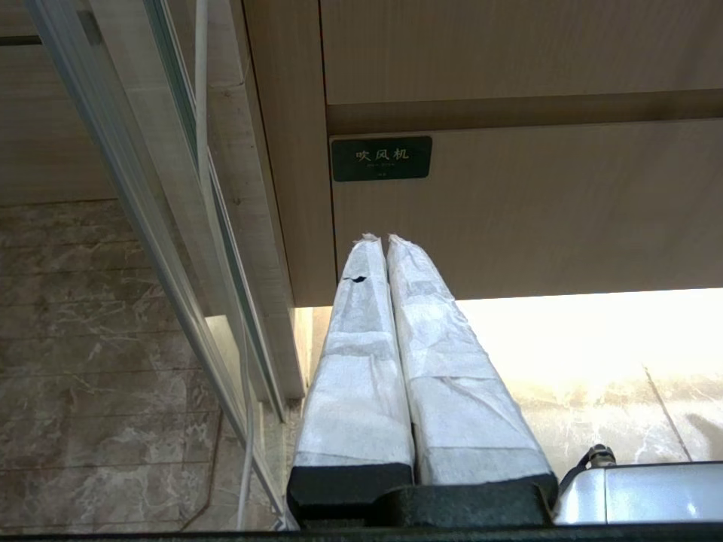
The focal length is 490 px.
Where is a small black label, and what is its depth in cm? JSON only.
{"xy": [392, 156], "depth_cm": 48.7}
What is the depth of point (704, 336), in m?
0.856
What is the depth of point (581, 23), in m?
0.397
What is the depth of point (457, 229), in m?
0.568
